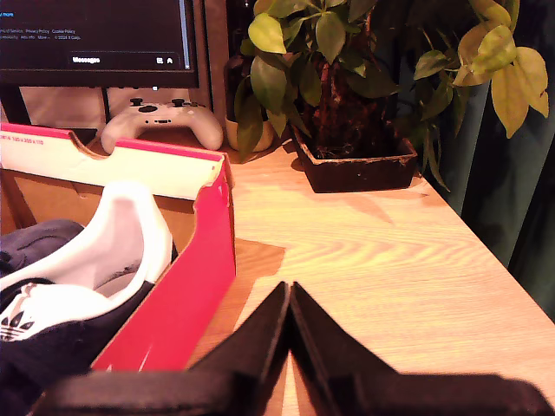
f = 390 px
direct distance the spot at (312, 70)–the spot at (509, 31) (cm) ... 17.3
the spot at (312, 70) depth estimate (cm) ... 40.1
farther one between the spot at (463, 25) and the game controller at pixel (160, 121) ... game controller at pixel (160, 121)
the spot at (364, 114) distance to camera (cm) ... 48.1
